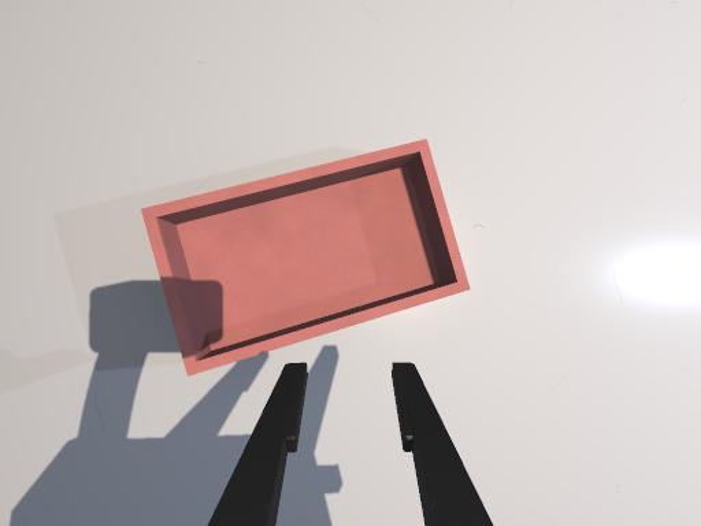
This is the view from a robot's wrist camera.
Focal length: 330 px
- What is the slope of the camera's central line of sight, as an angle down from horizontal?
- 83°
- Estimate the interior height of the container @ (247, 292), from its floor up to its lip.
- 1.9cm
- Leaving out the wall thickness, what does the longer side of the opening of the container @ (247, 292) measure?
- 11.6cm
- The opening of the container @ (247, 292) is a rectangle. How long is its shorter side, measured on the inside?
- 6.1cm
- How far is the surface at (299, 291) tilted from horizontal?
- 0°
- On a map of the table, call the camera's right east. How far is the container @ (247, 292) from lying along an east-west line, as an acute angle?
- 16°
